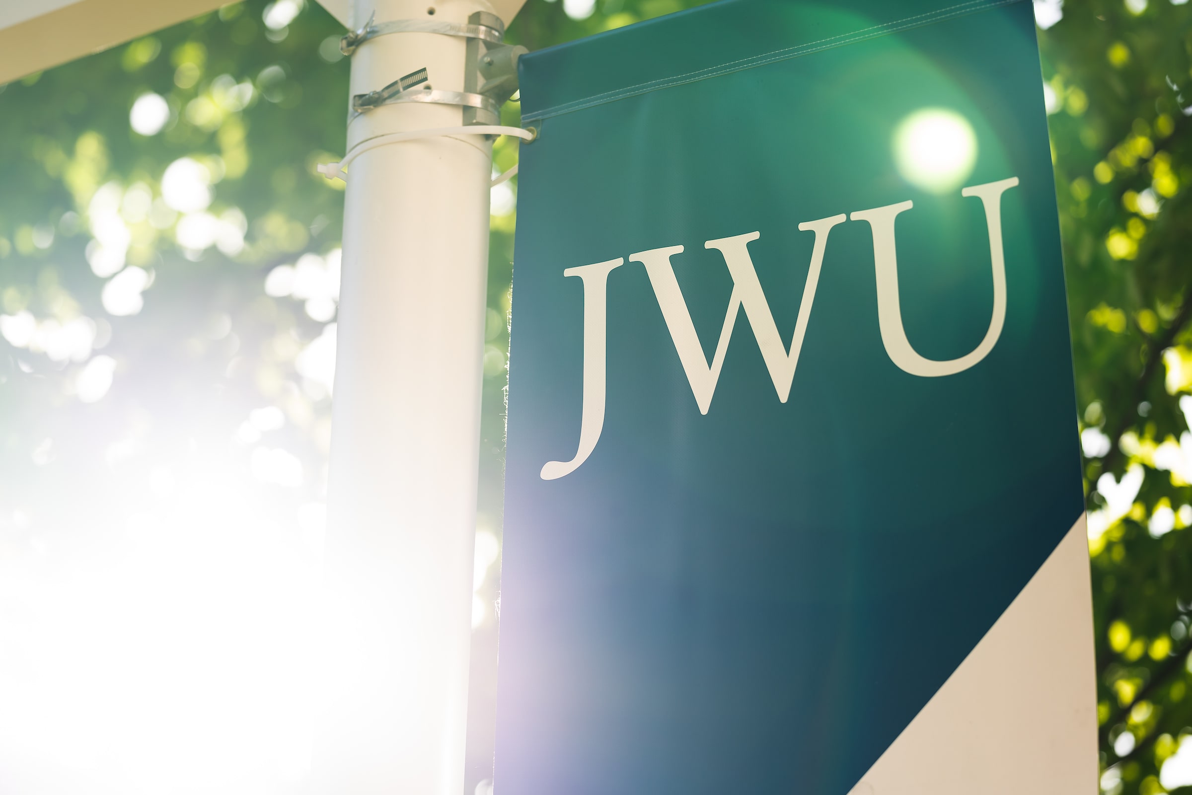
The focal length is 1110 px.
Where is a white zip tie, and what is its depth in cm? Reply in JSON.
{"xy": [423, 134], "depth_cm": 97.7}
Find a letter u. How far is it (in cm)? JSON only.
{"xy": [891, 284], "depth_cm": 79.7}
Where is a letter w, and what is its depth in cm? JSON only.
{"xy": [737, 301], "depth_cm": 84.4}
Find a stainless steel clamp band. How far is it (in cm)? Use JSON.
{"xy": [417, 29], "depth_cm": 99.4}
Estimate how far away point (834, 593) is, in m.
0.771
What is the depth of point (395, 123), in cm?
98.8
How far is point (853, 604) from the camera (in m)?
0.765
